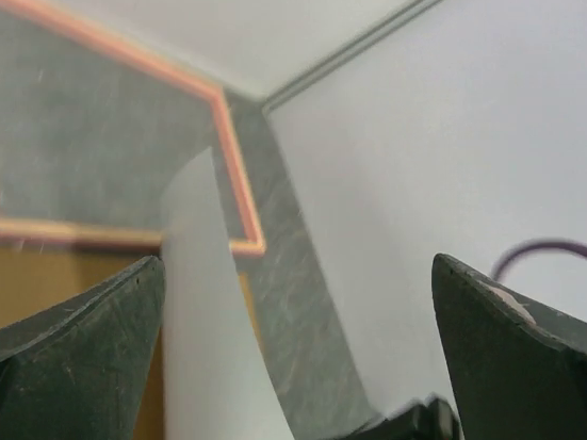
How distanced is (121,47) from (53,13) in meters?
0.107

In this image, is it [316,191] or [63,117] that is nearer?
[63,117]

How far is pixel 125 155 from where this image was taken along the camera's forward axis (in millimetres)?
620

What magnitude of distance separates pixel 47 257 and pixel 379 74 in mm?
737

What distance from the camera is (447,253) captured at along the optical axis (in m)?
0.865

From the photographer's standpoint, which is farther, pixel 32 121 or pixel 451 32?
pixel 451 32

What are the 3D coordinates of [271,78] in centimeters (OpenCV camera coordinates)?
(-4.9, -31.3, 101.0)

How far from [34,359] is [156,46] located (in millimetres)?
806

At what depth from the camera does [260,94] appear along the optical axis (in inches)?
40.65

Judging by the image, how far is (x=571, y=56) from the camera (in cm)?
76.8

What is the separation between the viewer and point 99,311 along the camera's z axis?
10.3cm

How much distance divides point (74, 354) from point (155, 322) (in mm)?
50

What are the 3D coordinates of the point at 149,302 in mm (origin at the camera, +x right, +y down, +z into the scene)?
(-42, 24, 136)

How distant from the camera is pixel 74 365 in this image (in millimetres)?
92

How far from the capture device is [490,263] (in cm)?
82.4

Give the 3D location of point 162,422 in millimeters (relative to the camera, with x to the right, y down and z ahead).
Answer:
(-141, 217, 500)

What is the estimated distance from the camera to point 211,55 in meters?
0.876

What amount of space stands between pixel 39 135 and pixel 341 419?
0.631 metres

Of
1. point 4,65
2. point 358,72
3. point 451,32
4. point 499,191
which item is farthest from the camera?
point 358,72

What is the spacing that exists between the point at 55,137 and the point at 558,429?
1.897 ft

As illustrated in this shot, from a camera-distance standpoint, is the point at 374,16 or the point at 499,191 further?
the point at 374,16

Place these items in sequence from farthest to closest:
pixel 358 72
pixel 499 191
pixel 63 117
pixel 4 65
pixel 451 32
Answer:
pixel 358 72
pixel 451 32
pixel 499 191
pixel 63 117
pixel 4 65

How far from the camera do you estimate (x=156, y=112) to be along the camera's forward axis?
0.708m
